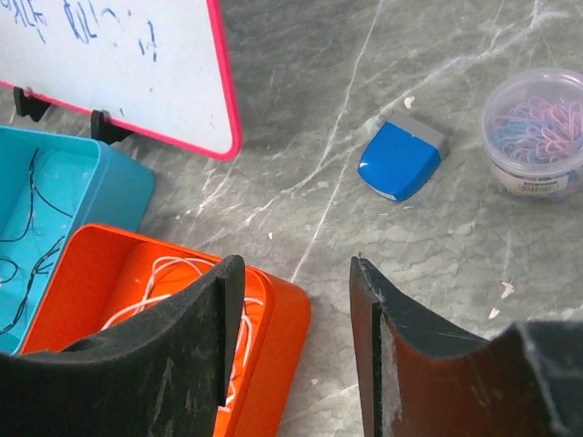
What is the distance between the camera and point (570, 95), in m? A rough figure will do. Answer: 0.21 m
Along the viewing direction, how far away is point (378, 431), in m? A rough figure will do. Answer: 0.09 m
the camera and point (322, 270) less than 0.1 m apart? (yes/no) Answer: No
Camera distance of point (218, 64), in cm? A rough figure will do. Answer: 27 cm
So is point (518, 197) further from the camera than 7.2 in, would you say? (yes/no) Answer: Yes
